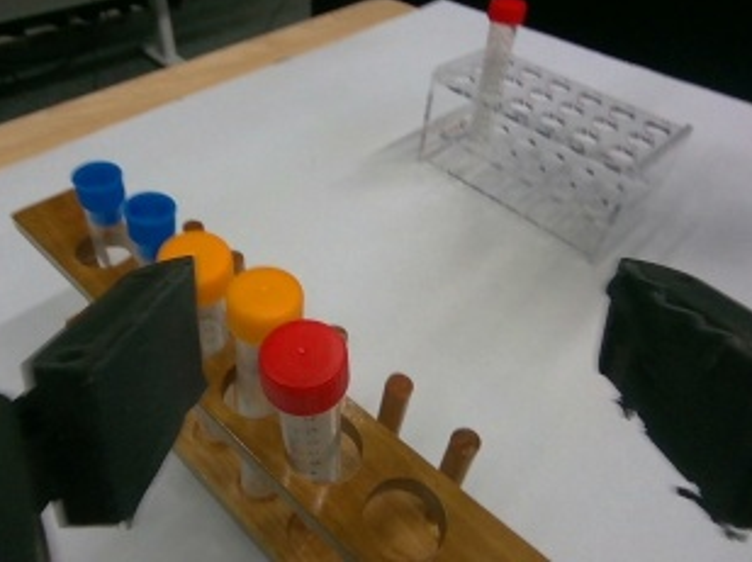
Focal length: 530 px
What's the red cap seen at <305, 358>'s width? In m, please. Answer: 0.020 m
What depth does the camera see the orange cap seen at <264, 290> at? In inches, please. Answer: 5.6 in
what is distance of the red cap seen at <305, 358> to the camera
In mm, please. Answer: 123 mm
